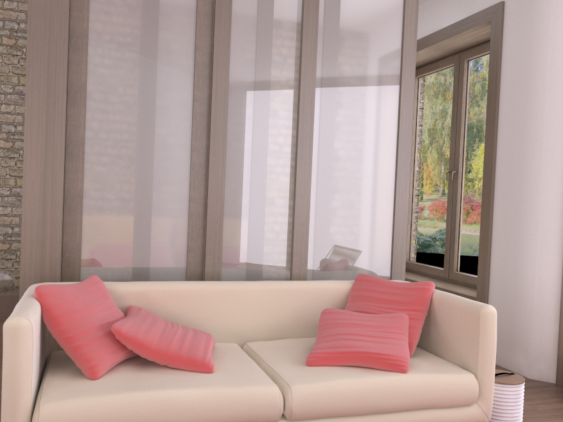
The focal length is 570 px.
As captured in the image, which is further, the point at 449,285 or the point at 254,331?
the point at 449,285

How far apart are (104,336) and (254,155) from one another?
1441mm

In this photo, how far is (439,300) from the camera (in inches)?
121

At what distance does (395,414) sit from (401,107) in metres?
1.98

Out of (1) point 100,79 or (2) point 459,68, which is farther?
(2) point 459,68

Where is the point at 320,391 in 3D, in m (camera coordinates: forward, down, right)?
(2.44, 0.78, 0.17)

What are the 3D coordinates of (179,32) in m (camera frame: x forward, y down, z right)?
(3.34, -1.05, -0.60)

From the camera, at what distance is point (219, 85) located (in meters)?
3.37

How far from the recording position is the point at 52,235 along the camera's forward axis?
304 centimetres

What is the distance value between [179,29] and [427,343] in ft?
7.58

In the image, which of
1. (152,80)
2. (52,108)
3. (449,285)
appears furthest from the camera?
(449,285)

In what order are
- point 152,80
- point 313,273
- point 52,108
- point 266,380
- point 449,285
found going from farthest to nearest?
point 449,285 > point 313,273 > point 152,80 > point 52,108 > point 266,380

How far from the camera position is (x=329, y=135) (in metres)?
3.56

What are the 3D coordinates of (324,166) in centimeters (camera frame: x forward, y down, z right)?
(356, -28, 27)

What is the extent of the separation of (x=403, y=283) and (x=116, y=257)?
1654 millimetres

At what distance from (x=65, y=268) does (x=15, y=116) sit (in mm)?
3038

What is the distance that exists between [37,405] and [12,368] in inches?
7.2

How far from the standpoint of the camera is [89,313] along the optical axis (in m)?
2.58

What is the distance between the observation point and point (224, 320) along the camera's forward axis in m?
3.12

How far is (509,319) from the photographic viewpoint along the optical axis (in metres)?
4.33

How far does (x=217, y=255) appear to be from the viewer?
340 cm

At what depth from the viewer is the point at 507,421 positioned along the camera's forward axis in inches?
114

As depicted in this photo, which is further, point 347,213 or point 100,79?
point 347,213
